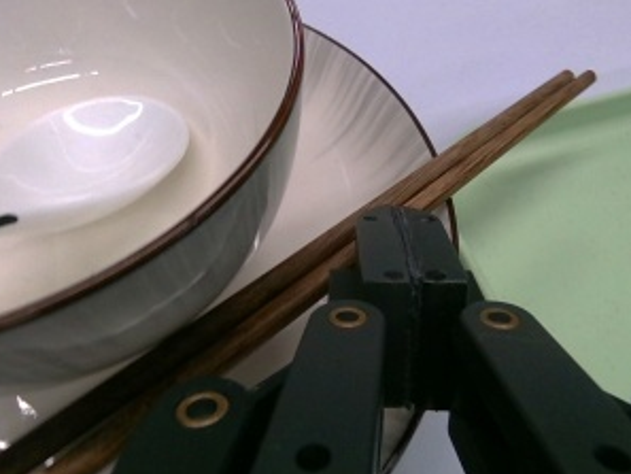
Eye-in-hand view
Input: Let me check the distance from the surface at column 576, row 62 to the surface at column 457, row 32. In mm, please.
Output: 54 millimeters
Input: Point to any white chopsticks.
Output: no white chopsticks in this image
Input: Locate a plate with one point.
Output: column 366, row 143
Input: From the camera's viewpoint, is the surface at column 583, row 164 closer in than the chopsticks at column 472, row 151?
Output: nope
